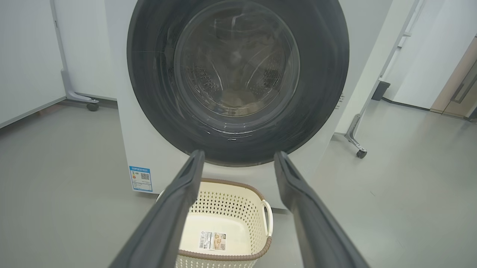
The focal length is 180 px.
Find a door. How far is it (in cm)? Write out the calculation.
Pixel: (320, 75)
Edges: (131, 83), (344, 83)
Size in the image = 344 - 131 = 213 px
Physical size: about 47.5 cm
Depth = focal length * physical size / size in the image = 180 * 47.5 / 213 = 40.1 cm
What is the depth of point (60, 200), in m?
0.588
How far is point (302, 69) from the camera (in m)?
0.423
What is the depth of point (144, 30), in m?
0.360
